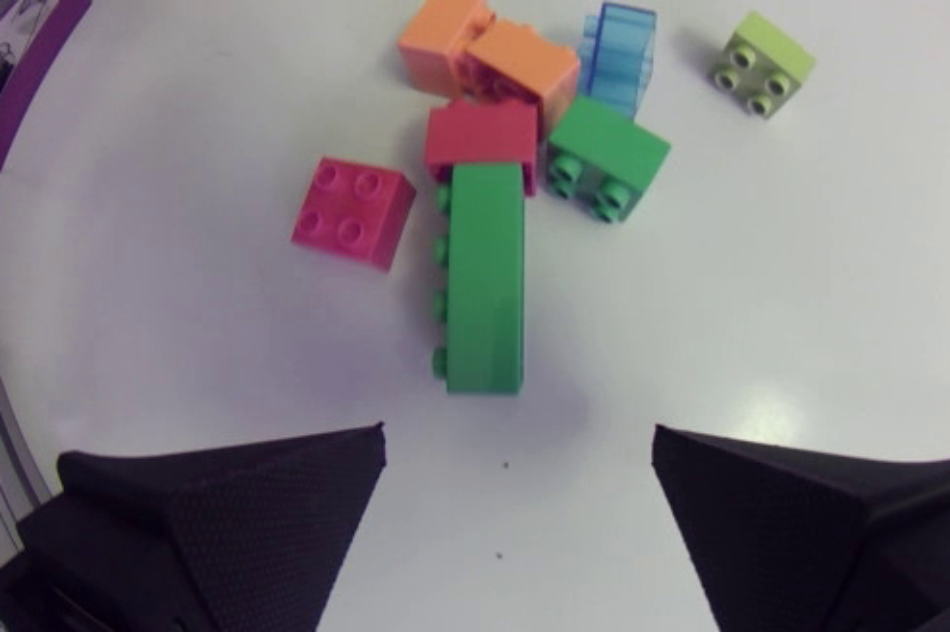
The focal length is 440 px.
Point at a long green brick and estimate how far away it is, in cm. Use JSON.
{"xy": [478, 251], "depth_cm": 11.3}
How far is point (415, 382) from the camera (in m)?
0.14
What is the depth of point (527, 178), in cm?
12.7
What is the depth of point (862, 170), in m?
0.14
